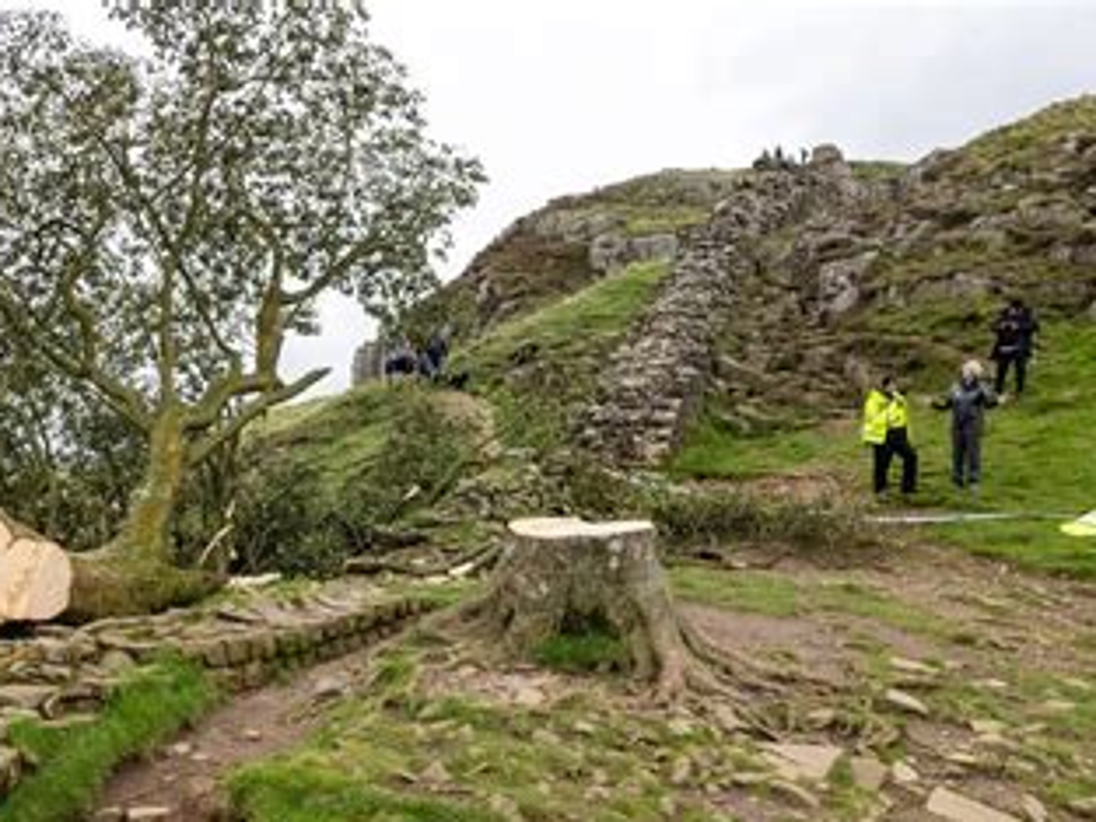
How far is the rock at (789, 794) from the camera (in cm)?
905.9
